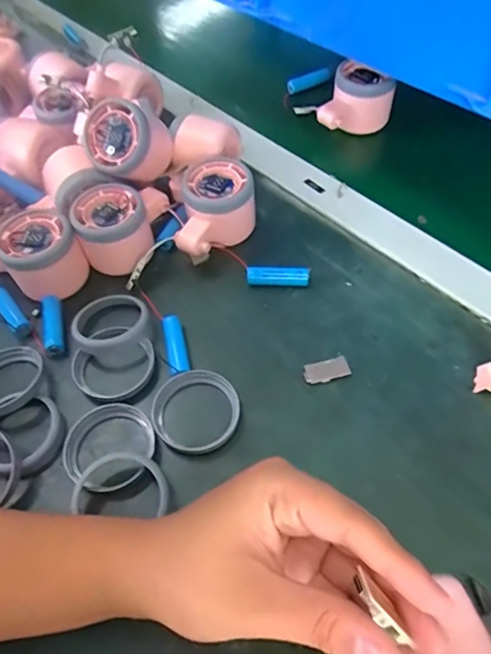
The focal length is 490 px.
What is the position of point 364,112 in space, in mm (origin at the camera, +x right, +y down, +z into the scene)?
(118, -213, 482)

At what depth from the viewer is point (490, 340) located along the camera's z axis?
359mm

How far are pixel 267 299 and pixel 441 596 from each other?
0.829ft

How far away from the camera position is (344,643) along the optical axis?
0.565 ft

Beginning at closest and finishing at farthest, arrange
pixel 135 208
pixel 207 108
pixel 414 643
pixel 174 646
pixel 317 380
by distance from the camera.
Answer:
1. pixel 414 643
2. pixel 174 646
3. pixel 317 380
4. pixel 135 208
5. pixel 207 108

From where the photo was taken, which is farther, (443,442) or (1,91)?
(1,91)

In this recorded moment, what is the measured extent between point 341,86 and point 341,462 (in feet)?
1.203

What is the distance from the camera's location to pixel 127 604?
211 mm

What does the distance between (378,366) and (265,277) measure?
0.112 m

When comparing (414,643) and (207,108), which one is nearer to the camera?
(414,643)

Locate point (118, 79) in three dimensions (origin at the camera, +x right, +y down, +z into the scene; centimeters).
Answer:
(-12.4, -24.3, 47.7)

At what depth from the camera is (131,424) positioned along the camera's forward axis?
33.4cm

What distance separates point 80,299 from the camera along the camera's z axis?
0.393 metres

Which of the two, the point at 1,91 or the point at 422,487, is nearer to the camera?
the point at 422,487

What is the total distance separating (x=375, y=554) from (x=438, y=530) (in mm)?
136

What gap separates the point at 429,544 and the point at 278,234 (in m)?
0.263

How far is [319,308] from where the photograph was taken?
37.9 centimetres

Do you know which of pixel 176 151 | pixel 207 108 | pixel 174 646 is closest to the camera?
pixel 174 646

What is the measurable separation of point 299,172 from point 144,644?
15.34 inches

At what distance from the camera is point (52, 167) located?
0.426m

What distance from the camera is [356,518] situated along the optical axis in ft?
0.612

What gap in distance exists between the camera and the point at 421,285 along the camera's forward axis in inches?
15.27

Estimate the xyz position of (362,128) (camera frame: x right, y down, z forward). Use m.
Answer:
(0.118, -0.202, 0.494)
